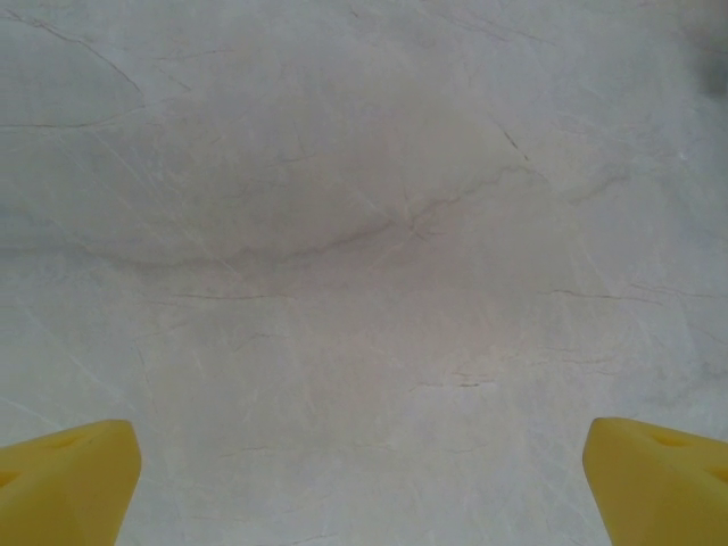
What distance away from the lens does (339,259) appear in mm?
181

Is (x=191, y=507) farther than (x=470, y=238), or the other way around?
(x=470, y=238)

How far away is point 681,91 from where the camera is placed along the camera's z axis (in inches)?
9.65

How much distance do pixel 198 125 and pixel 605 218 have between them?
7.61 inches

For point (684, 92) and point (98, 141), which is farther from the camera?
point (684, 92)

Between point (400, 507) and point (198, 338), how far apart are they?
0.337 feet

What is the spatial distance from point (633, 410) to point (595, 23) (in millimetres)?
199

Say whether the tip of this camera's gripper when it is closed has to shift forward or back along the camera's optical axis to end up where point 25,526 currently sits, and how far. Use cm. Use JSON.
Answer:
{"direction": "back", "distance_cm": 3.0}

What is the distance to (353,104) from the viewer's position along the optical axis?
191mm

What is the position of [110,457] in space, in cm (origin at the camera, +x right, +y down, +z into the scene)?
(-4.6, 3.5, 8.3)

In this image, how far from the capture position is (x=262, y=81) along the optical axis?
0.595ft

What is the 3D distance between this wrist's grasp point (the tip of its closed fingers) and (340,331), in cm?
8.6

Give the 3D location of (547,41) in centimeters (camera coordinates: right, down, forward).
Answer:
(9.6, -11.8, 22.4)

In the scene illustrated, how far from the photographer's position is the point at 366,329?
0.181 meters

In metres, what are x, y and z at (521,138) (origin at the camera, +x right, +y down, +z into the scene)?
(0.078, -0.065, 0.212)

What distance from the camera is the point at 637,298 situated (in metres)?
0.219

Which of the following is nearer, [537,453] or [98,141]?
[98,141]

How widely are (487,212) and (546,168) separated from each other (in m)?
0.041

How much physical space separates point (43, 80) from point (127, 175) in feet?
0.146

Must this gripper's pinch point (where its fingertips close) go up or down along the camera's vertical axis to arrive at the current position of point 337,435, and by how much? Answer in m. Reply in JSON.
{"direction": "down", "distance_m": 0.027}

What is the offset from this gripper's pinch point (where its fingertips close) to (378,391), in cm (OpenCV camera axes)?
(0.7, 1.2, 8.6)

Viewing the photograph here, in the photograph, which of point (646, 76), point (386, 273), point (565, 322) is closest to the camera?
point (386, 273)

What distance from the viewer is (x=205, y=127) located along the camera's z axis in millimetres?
173

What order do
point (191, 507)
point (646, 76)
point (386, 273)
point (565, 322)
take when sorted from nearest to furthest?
point (191, 507)
point (386, 273)
point (565, 322)
point (646, 76)

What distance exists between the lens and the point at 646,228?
0.743ft

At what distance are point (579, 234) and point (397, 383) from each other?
116 mm

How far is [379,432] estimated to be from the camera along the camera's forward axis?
0.177 metres
